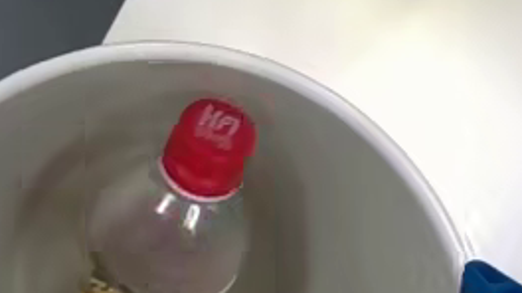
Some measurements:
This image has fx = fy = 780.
depth of the red cap
30 centimeters
How much jaw opening does the red cap require?
3 centimeters
At what distance from the camera does the plastic bottle appear?
32 centimeters
